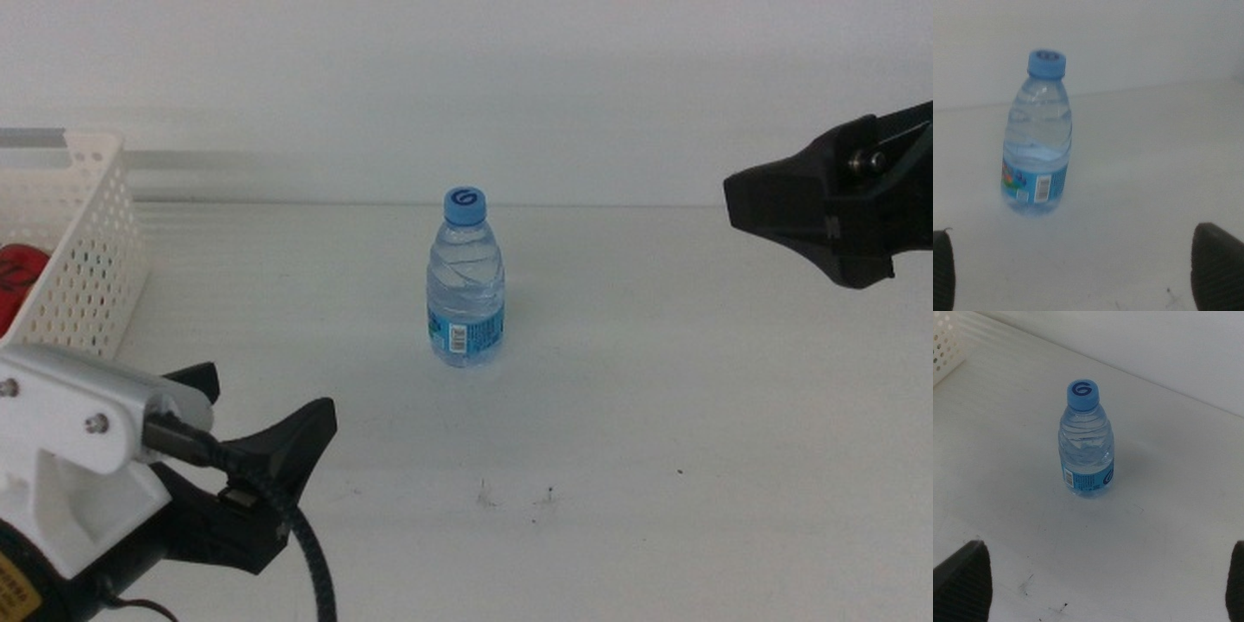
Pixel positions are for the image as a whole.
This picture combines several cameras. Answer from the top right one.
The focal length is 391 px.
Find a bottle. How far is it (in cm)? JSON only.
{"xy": [1036, 134], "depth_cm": 33.3}
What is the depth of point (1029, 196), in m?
0.37
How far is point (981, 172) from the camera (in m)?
0.45
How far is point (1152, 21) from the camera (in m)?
0.63
